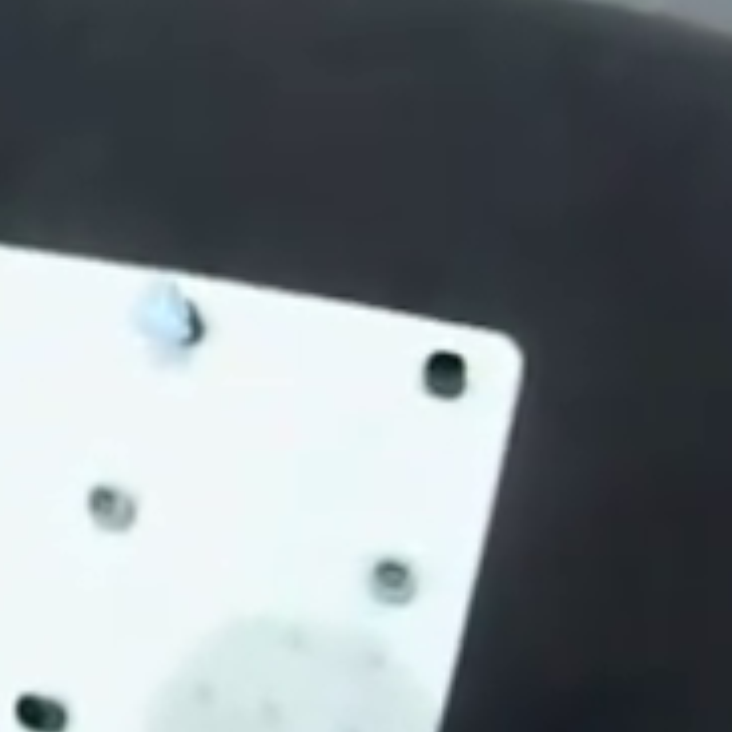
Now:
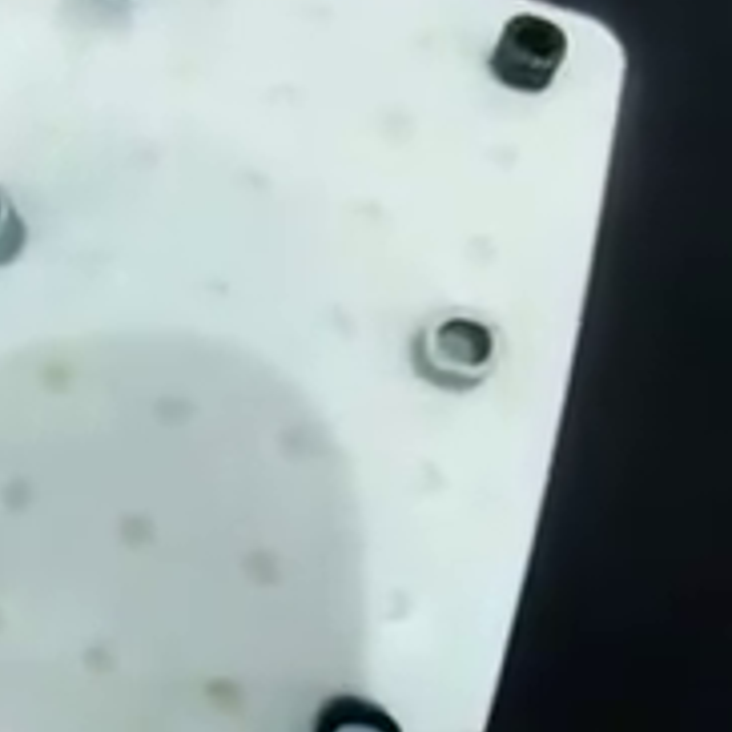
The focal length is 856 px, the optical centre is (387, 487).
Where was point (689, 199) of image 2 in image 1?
[563, 459]
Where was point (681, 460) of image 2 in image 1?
[549, 640]
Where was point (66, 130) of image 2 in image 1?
[156, 445]
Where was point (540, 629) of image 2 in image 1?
out of view
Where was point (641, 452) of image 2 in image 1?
[520, 636]
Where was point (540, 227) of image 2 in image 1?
[449, 495]
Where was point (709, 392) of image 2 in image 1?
[572, 593]
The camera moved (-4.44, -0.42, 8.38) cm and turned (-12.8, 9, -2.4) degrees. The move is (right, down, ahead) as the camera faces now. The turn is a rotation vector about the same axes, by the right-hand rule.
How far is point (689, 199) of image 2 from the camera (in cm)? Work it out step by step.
Match in image 1: (563, 459)
Lens distortion: too large to triangulate
Estimated depth ≈ 15.0 cm
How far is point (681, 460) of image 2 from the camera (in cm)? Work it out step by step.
Match in image 1: (549, 640)
Lens distortion: too large to triangulate
Estimated depth ≈ 14.2 cm
